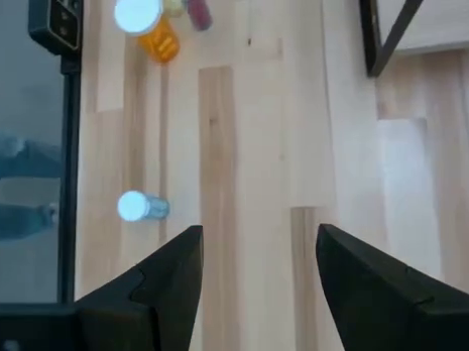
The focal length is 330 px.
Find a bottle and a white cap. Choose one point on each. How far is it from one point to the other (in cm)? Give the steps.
Bottle: at (140, 206), depth ≈ 27.8 cm
White cap: at (136, 26), depth ≈ 29.6 cm
Difference in the image plane ≈ 16.3 cm
Depth difference = 29.6 − 27.8 = 1.8 cm
Distance = √(difference in the image plane² + depth difference²) = √(16.3² + 1.8²) = 16.4 cm
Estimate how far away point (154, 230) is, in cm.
33.9
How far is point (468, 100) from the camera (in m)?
0.301
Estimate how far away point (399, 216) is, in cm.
30.0
